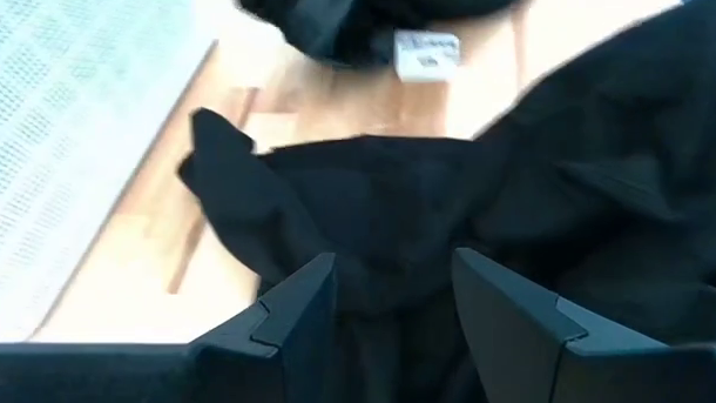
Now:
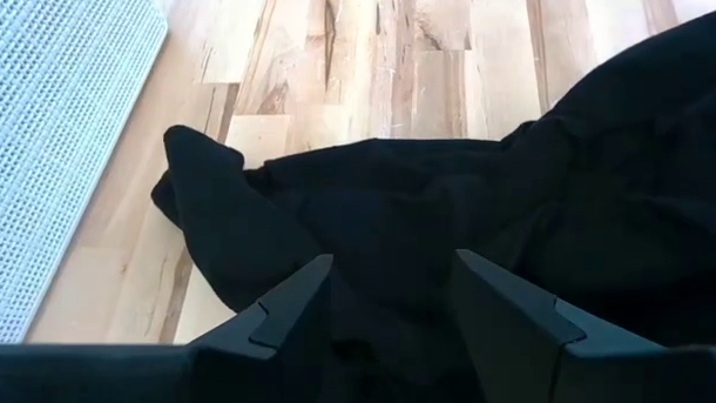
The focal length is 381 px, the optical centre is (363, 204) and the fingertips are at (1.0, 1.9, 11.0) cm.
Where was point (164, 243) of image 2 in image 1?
[184, 211]
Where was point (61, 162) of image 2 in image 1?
[111, 147]
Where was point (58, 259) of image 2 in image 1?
[98, 223]
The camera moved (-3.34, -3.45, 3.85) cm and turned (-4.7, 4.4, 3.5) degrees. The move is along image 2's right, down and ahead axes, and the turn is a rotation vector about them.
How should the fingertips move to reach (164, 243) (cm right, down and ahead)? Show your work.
In image 1: (184, 211)
Lens distortion: small
Without the rotation = (184, 211) rotated by (4.7, -4.4, -3.5) degrees = (147, 192)
Parallax in y = 192 - 243 = -51 px
Pixels from centre = 192 - 204 = -12 px
Depth = (focal length * move down - pixels from centre * move ahead) / parallax = (381 * (-3.45) - (-12) * 3.85) / (-51) = (-1314.45 - (-46.2)) / (-51) = -1268.25 / (-51) = 24.9 cm
Right of the camera = (x - centre x) * depth / focal length = (164 - 363) * 24.9 / 381 = -13.0 cm
Down from the camera = (y - centre y) * depth / focal length = (243 - 204) * 24.9 / 381 = 2.5 cm
From the fingertips = (right, down, depth) - fingertips = (-13.0, 2.5, 24.9) - (1.0, 1.9, 11.0) = (-14.0, 0.6, 13.9) cm
Between the fingers? no
